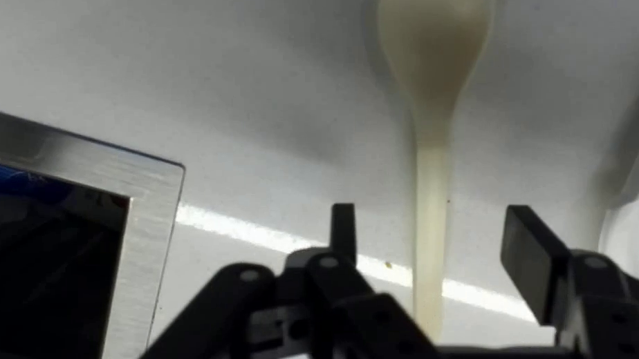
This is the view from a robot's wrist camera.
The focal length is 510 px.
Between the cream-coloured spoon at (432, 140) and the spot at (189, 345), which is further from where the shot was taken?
The cream-coloured spoon at (432, 140) is further away.

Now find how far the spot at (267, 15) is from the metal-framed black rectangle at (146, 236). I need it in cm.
Looks like 9.1 centimeters.

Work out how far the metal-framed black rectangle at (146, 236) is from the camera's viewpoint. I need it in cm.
Estimated at 18.9 centimeters.

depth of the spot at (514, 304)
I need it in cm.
Roughly 19.4 centimeters.

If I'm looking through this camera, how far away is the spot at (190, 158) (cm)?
About 18.0 centimeters.

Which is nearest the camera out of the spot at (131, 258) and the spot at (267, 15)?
The spot at (267, 15) is closest.

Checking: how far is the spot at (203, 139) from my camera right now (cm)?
The depth is 17.8 centimeters.

